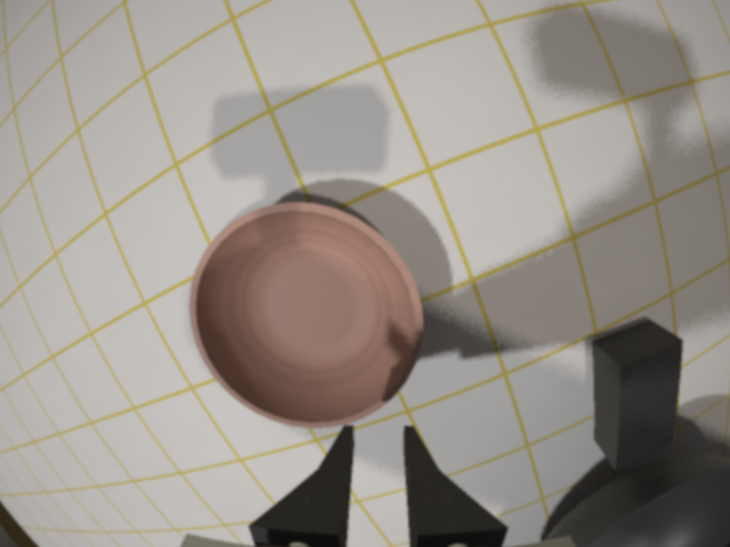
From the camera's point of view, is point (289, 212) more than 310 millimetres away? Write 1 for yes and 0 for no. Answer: 0
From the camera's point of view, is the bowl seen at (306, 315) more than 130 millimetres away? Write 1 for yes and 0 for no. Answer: 1
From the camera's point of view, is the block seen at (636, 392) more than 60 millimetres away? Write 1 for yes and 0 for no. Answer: 1
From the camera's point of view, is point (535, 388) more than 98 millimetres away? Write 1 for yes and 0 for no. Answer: 1
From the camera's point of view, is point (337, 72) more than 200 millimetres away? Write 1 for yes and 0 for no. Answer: 0
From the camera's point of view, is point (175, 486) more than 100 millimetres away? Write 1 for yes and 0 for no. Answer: 1
